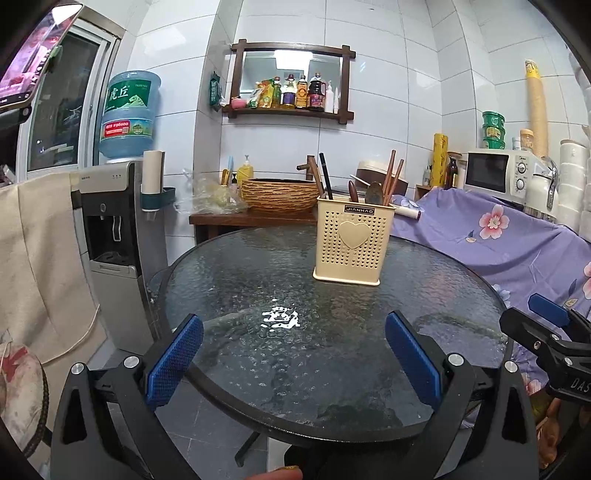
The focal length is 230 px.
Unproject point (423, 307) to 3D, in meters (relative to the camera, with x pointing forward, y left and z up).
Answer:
(0.350, -0.230, -0.105)

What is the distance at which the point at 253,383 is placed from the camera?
0.667ft

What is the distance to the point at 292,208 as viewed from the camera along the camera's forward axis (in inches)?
38.68

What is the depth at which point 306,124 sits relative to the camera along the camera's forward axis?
1.217 meters

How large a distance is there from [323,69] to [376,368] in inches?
60.61

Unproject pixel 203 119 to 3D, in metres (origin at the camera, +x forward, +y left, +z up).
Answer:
(0.902, 0.442, 0.625)

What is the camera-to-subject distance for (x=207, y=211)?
0.951 metres

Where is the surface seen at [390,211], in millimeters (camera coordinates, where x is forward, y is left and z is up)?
(369, -166, 66)

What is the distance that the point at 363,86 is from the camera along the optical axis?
1.128 meters

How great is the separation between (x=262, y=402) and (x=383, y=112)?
1.558 m

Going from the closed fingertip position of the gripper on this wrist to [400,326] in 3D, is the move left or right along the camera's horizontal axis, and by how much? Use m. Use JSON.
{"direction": "right", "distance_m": 0.049}

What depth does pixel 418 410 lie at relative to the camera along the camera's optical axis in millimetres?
161

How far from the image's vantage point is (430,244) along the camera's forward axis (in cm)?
80.8

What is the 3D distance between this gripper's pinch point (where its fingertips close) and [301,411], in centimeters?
12.7

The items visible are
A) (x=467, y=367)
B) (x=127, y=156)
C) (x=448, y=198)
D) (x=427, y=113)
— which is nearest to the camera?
(x=467, y=367)

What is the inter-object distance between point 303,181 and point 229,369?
111.0 centimetres

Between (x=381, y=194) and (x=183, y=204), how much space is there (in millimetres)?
833

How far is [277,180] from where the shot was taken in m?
1.231

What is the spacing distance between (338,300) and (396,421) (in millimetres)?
234

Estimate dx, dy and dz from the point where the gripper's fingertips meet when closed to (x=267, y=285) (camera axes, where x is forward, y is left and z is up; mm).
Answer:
(280, 50, -33)

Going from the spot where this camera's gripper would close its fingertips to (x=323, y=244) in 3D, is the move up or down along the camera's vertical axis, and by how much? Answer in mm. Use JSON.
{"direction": "up", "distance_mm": 42}

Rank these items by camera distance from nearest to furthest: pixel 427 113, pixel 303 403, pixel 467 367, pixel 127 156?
pixel 467 367
pixel 303 403
pixel 127 156
pixel 427 113

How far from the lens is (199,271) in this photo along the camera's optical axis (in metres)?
0.443

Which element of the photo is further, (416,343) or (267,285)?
(267,285)

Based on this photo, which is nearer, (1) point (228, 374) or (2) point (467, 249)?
(1) point (228, 374)

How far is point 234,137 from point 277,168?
1.110 ft

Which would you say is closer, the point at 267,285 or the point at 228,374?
the point at 228,374
